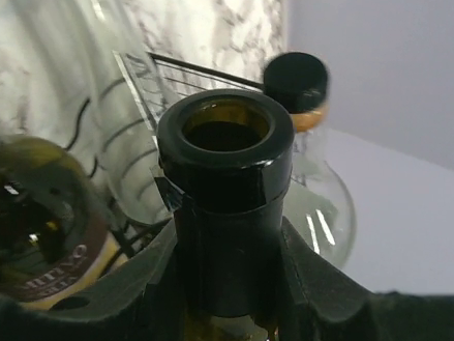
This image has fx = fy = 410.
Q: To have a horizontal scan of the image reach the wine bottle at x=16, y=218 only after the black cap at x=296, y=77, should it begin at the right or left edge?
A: Right.
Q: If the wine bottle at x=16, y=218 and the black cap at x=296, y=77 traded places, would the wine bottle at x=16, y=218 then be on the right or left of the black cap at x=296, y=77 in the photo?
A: Right.
